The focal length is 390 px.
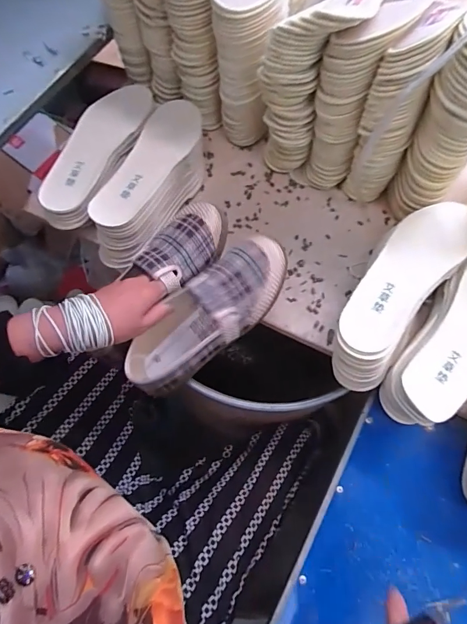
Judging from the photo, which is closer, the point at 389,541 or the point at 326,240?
the point at 389,541

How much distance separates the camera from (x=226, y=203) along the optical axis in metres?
0.60

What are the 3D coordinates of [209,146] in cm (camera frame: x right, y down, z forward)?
(-4.0, -27.7, 64.8)

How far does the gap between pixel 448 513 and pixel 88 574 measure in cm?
41.7

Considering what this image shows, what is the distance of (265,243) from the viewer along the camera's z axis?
0.47 m

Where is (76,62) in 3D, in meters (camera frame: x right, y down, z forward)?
(-0.245, -0.389, 0.603)

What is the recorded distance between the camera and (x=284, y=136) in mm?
540

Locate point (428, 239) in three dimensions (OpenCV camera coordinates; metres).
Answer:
(0.243, -0.090, 0.482)

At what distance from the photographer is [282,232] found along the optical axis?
581 millimetres

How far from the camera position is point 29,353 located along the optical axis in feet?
1.27

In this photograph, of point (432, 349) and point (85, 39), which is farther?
point (85, 39)

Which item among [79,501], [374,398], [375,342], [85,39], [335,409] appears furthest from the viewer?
[335,409]

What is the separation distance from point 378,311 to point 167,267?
0.25m

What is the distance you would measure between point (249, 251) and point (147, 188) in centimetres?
18.1

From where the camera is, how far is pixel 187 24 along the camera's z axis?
0.50 meters

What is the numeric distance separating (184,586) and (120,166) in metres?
0.52

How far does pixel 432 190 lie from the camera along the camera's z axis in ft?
1.63

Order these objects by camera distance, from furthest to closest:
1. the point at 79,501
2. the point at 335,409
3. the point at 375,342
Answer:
1. the point at 335,409
2. the point at 375,342
3. the point at 79,501

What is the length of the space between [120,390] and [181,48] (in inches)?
19.78

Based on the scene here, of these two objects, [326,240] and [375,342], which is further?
[326,240]

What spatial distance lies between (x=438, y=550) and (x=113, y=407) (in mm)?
462

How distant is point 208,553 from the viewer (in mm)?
450

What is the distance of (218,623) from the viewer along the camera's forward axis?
0.43m
